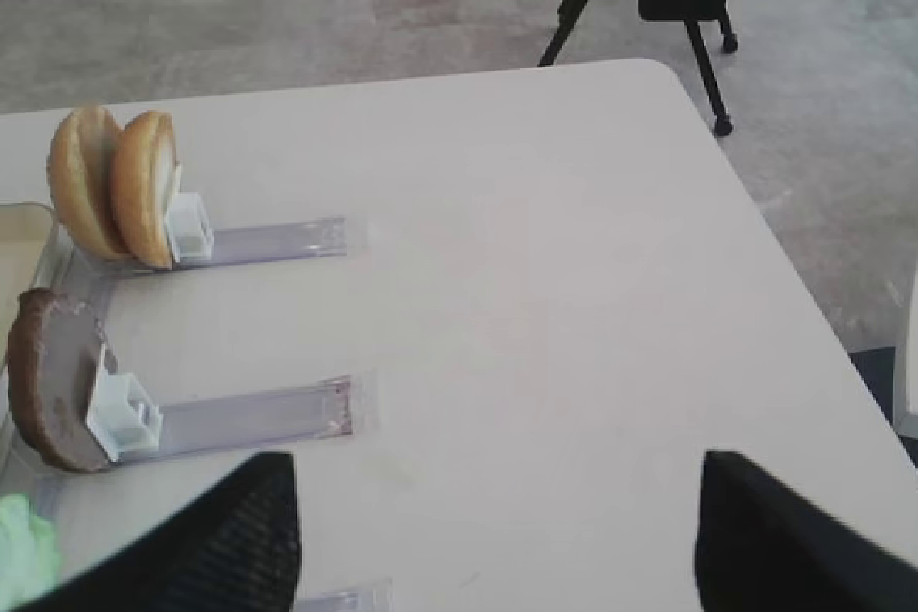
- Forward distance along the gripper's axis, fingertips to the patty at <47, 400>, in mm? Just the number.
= 195
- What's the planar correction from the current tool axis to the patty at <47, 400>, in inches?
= left: 7.7 and down: 3.0
